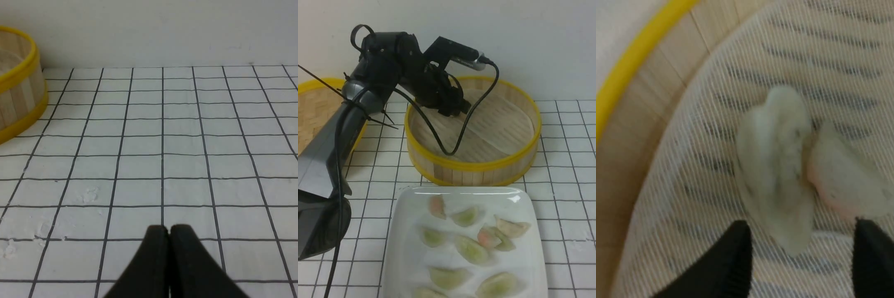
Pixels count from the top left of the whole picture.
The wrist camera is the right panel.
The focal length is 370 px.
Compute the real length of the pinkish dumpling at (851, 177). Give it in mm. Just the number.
38
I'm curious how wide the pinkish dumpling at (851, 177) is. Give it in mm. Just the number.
25
